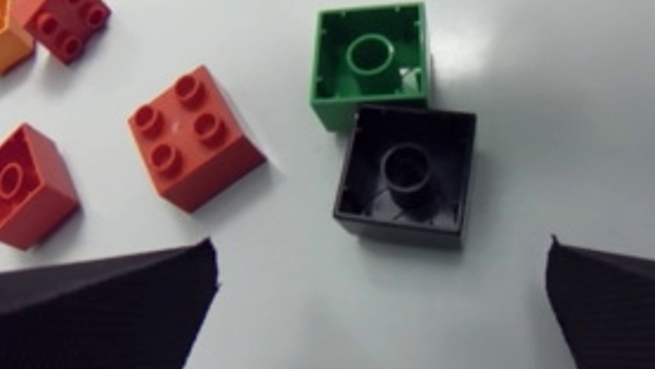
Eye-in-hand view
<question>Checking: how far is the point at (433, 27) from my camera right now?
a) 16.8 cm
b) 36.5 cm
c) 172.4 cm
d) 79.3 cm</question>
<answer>a</answer>
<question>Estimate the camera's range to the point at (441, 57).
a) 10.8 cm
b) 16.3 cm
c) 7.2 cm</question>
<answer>b</answer>
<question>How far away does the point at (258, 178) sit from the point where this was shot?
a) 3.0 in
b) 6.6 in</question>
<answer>b</answer>
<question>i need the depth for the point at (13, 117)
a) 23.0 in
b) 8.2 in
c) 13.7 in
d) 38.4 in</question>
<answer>b</answer>
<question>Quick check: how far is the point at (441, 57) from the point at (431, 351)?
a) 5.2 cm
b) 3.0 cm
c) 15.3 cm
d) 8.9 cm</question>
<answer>d</answer>
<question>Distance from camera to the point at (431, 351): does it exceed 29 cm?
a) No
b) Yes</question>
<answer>a</answer>
